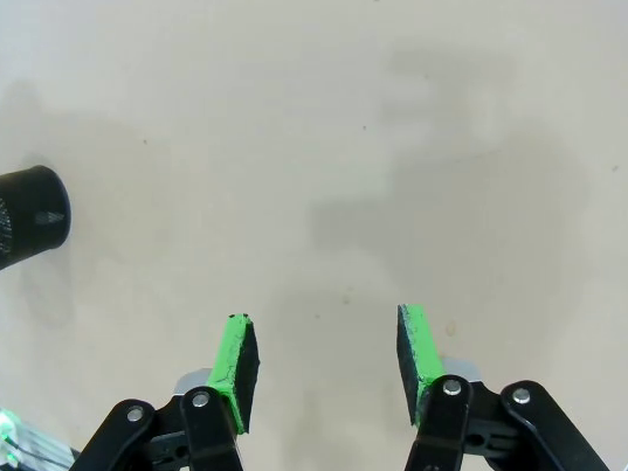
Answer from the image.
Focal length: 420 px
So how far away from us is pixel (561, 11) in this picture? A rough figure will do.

about 0.22 m

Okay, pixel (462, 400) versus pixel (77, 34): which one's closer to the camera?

pixel (462, 400)

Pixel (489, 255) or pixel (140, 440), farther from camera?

pixel (489, 255)

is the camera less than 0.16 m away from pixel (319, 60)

no

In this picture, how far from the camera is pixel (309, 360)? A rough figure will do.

about 0.32 m

